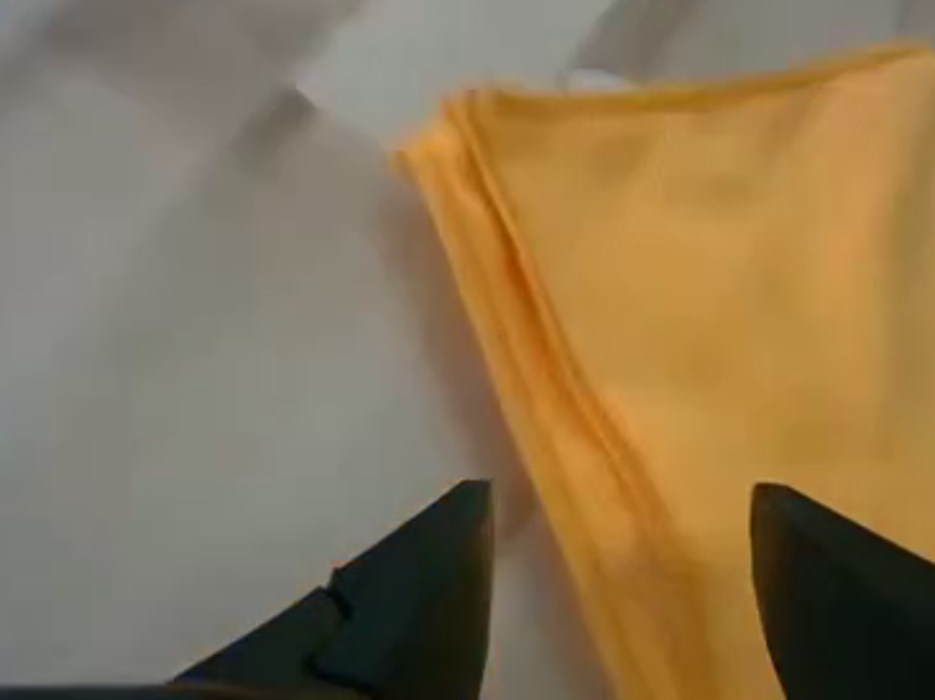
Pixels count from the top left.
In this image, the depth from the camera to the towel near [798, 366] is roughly 16.8cm.
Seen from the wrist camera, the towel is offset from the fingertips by 4.0cm right.
